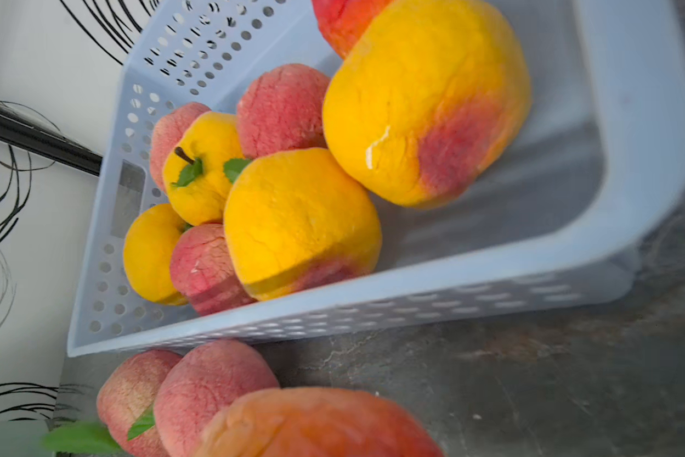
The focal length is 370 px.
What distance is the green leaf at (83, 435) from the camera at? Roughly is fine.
~236 mm

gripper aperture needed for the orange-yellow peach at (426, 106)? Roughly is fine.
~64 mm

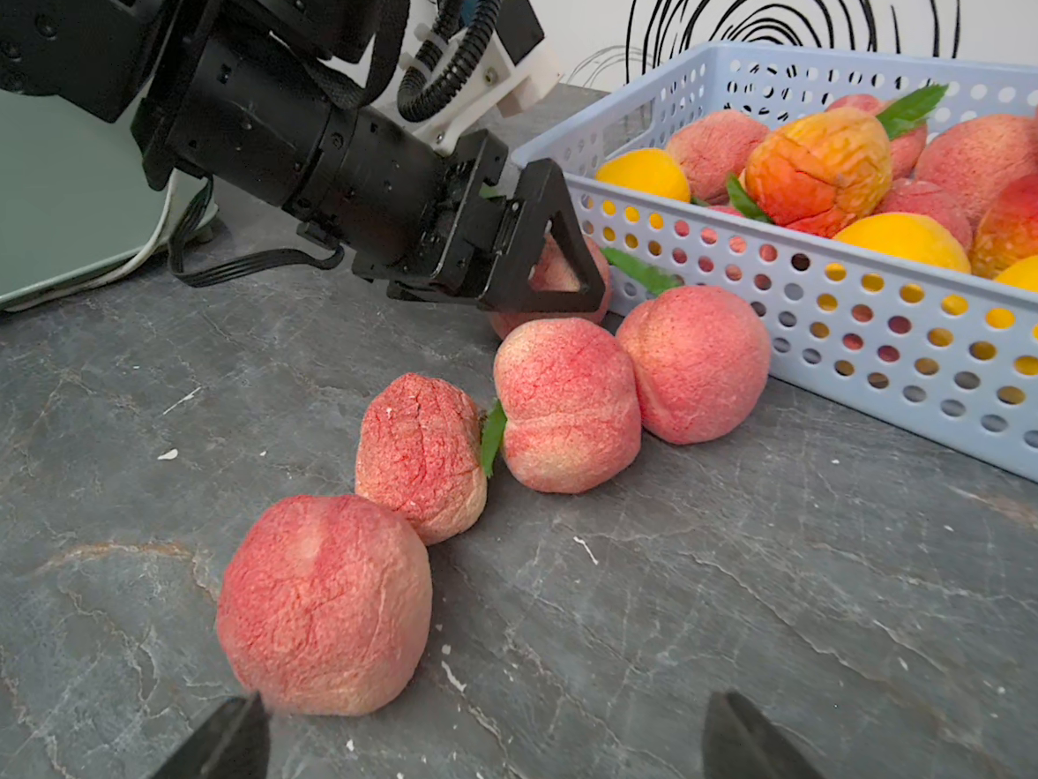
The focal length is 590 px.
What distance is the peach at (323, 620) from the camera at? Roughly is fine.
~184 mm

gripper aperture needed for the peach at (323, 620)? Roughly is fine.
~69 mm

